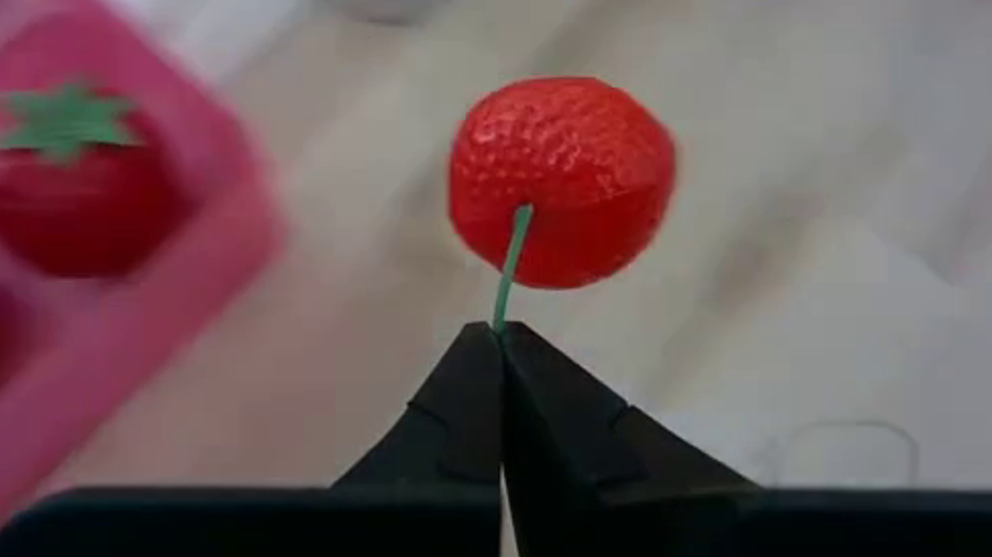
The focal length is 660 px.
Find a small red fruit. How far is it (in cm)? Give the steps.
Pixel: (562, 147)
Edge pixels: (450, 182), (673, 182)
Apparent size = 673 - 450 = 223 px
Actual size: about 3.8 cm
Depth = focal length * actual size / apparent size = 660 * 3.8 / 223 = 11.2 cm
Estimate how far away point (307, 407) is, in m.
0.236
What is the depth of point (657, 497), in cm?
5.3
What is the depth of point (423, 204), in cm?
26.0
